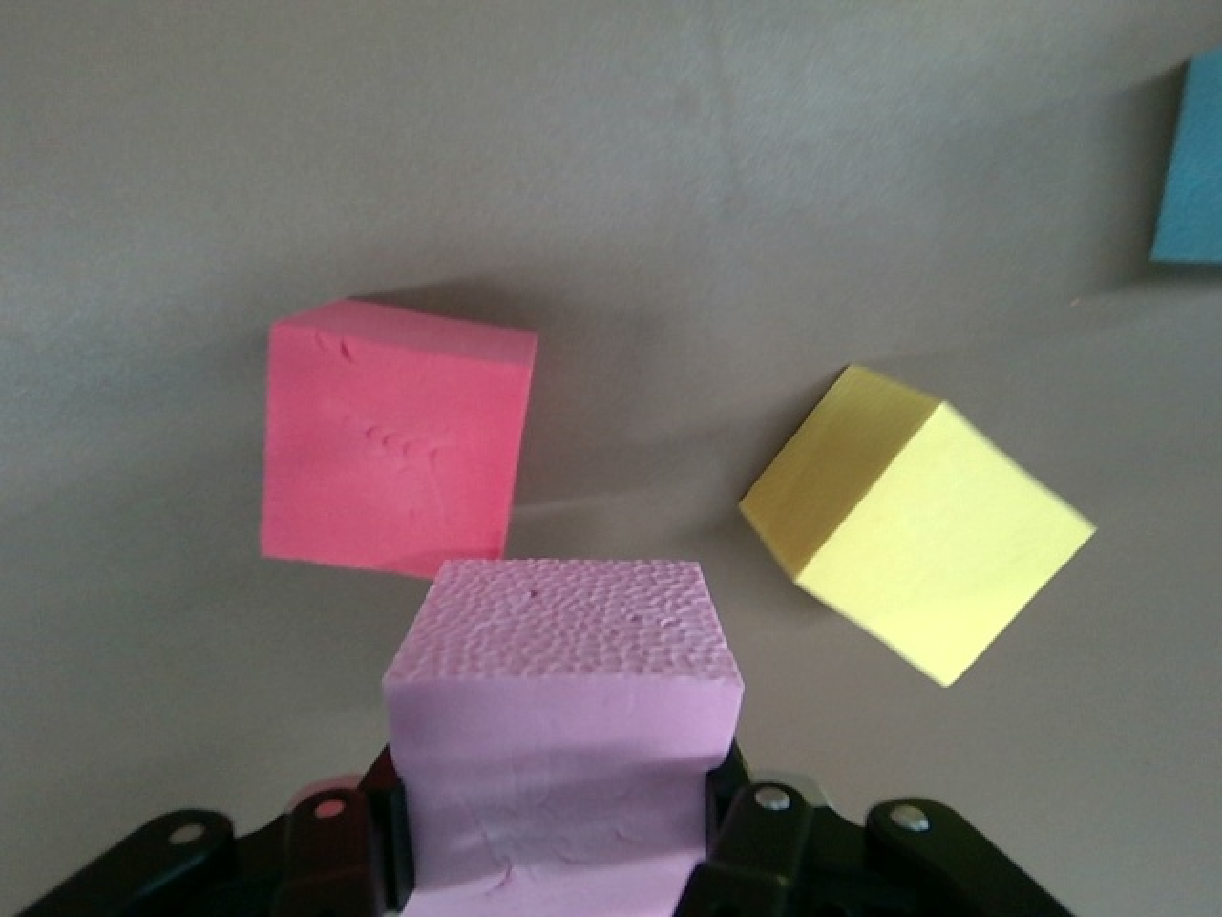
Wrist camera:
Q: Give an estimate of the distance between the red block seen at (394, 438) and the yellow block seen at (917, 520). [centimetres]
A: 14 cm
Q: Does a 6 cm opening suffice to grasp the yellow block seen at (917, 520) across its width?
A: no
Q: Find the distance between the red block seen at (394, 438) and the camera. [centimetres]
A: 18 cm
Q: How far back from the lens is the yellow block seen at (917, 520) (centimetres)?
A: 20 cm
